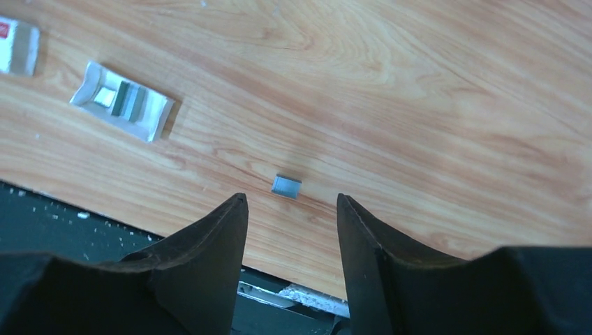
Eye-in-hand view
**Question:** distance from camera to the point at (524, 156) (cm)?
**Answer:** About 22.3 centimetres

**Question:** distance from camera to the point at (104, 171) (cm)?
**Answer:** About 20.7 centimetres

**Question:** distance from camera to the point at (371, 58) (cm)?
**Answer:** About 20.2 centimetres

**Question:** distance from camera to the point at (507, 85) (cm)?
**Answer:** About 21.2 centimetres

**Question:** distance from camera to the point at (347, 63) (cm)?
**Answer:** About 20.2 centimetres

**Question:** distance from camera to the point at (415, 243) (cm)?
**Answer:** About 8.5 centimetres

